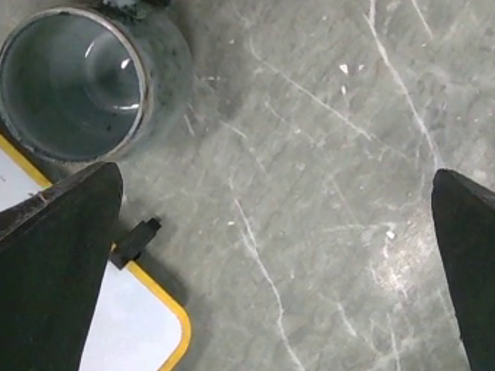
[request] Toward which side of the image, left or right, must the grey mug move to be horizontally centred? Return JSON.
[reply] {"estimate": "right"}
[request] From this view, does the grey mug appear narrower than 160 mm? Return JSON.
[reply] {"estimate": true}
